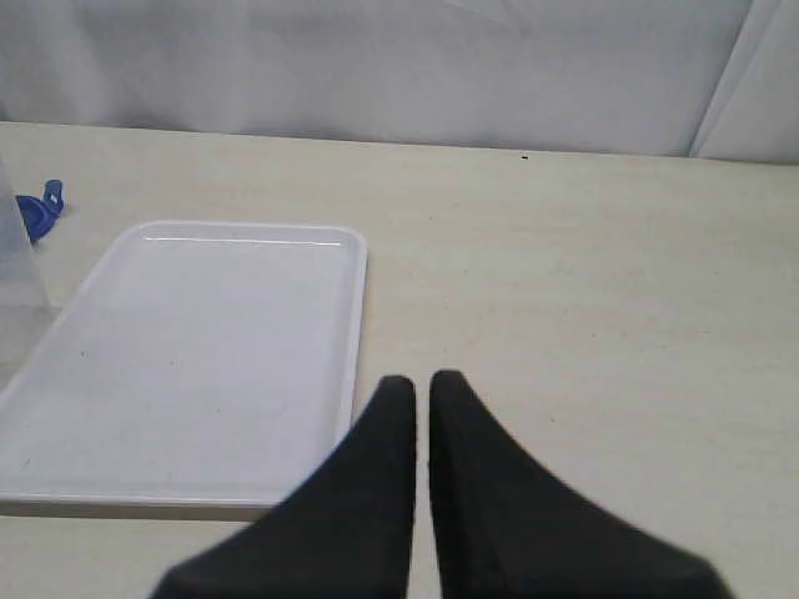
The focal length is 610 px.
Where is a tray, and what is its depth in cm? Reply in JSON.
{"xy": [190, 381], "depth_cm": 38.6}
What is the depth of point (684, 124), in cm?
65.3
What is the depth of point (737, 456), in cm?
34.9
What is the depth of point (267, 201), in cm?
58.3
